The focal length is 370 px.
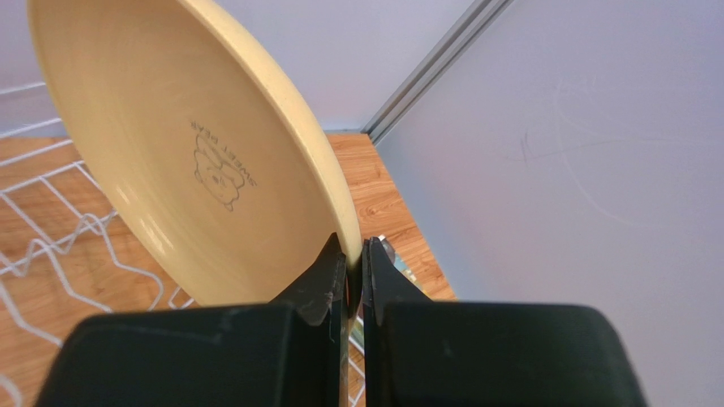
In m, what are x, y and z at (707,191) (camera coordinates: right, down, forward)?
(0.383, -0.012, 0.395)

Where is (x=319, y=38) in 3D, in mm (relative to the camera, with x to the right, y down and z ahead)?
(-45, -199, 441)

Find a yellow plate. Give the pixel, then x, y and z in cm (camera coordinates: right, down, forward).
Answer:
[195, 161], at (-7.9, -2.0, 17.8)

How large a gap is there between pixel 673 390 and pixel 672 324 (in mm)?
85

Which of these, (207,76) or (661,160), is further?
(661,160)

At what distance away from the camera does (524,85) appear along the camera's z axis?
51.0 centimetres

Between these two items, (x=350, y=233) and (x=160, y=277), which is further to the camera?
(x=160, y=277)

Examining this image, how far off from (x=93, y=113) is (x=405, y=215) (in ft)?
1.60

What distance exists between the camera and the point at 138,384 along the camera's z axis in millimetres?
31

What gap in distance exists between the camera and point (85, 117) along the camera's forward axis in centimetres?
18.4

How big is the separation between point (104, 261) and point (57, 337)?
0.230 ft

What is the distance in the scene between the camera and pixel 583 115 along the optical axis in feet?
1.53

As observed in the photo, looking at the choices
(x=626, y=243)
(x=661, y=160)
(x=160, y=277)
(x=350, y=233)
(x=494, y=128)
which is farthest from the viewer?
(x=494, y=128)

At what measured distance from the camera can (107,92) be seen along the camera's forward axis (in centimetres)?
17.5

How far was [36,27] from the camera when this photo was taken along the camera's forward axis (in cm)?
14.9

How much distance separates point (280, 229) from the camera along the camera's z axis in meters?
0.17

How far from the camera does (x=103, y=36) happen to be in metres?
0.15

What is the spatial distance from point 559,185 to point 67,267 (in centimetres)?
56.8
